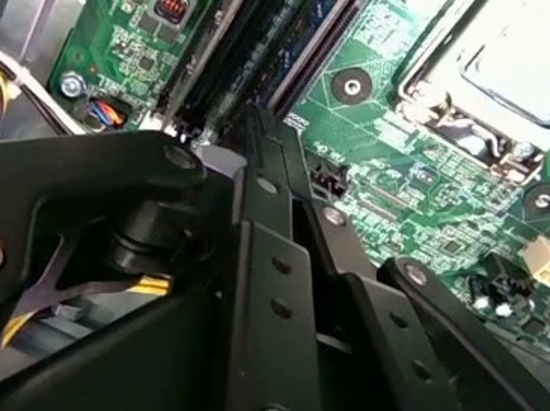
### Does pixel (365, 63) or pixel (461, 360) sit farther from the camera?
pixel (365, 63)

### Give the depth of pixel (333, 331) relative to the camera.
105 millimeters

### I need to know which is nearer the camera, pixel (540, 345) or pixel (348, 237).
pixel (348, 237)

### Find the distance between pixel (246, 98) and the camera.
178 millimeters

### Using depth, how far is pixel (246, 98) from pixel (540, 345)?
152 millimeters

